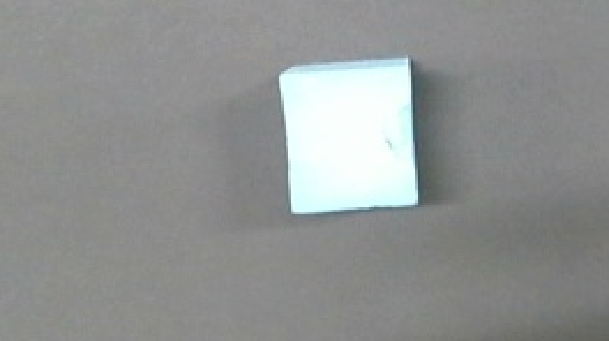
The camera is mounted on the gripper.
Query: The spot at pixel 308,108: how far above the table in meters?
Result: 0.053 m
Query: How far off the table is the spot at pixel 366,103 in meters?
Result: 0.051 m
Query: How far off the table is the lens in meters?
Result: 0.456 m
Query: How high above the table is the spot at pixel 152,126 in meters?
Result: 0.000 m
